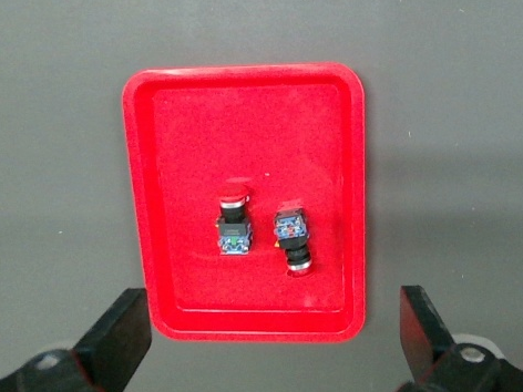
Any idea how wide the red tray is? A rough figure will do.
11 inches
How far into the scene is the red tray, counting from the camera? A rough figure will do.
20 inches
